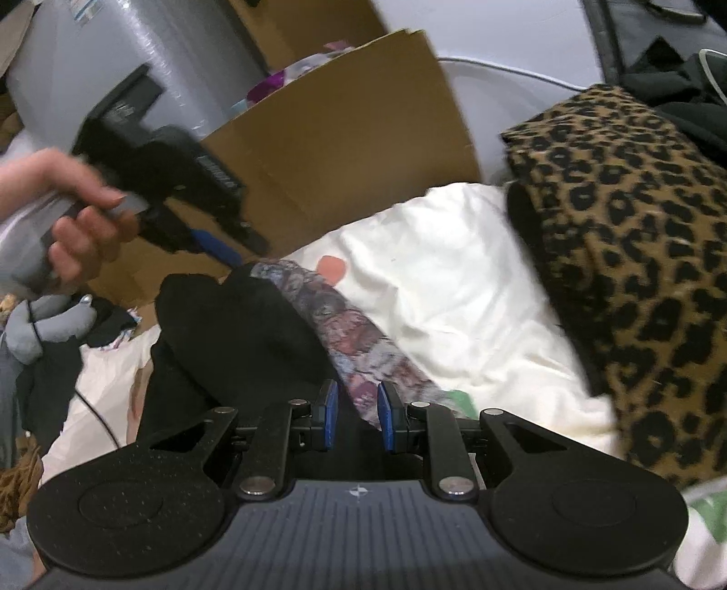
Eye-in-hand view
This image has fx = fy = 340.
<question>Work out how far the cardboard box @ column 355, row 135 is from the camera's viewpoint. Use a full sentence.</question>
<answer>The distance from the camera to the cardboard box @ column 355, row 135 is 34 centimeters.</answer>
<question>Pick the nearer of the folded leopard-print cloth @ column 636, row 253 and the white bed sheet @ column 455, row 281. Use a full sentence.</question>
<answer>Weighing the folded leopard-print cloth @ column 636, row 253 against the white bed sheet @ column 455, row 281 for camera distance, the nearer is the folded leopard-print cloth.</answer>
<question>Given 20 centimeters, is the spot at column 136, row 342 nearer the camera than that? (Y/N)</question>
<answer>N.</answer>
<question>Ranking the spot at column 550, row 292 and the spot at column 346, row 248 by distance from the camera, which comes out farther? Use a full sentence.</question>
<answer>Between the spot at column 346, row 248 and the spot at column 550, row 292, the one that lies farther from the camera is the spot at column 346, row 248.</answer>
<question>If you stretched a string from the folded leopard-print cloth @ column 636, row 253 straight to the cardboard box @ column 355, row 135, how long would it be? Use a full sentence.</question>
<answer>Measured point to point, the folded leopard-print cloth @ column 636, row 253 and the cardboard box @ column 355, row 135 are 31 centimeters apart.</answer>
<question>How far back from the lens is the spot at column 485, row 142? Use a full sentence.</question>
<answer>The distance between the lens and the spot at column 485, row 142 is 34 centimeters.</answer>
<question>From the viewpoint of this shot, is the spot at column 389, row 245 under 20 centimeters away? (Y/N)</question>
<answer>N.</answer>
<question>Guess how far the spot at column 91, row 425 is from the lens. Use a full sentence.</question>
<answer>The depth of the spot at column 91, row 425 is 39 centimeters.</answer>
